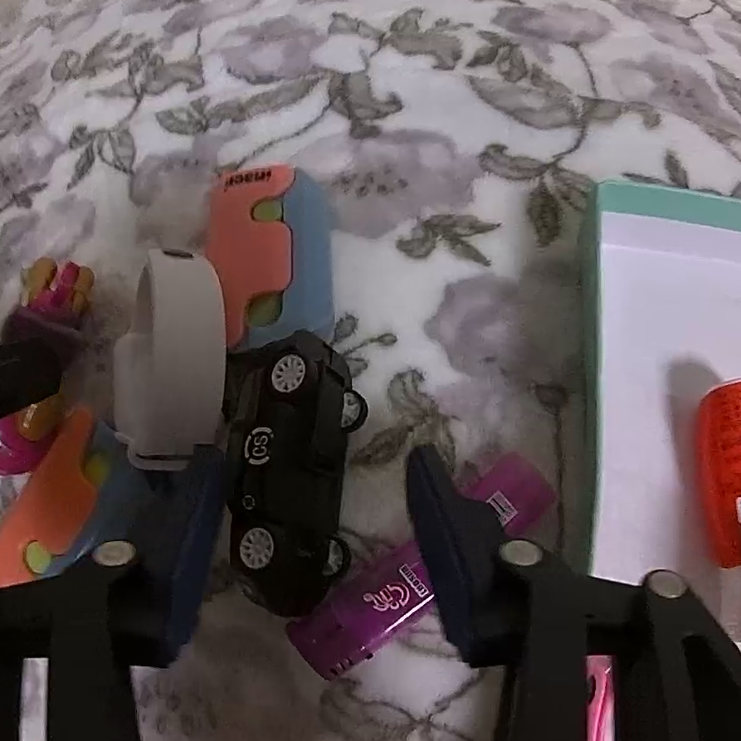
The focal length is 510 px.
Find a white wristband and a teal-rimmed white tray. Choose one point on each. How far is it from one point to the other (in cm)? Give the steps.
White wristband: pixel (173, 372), depth: about 12.1 cm
Teal-rimmed white tray: pixel (596, 338), depth: about 11.5 cm
Difference in the image plane: about 10.7 cm
Depth difference = 12.1 - 11.5 = 0.6 cm
Distance = sqrt(difference in the image plane^2 + depth difference^2) = sqrt(10.7^2 + 0.6^2) = 10.7 cm
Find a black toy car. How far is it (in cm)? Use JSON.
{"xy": [297, 455], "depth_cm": 12.1}
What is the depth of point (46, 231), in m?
0.22
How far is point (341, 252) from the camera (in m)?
0.18
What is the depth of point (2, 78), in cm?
32.0
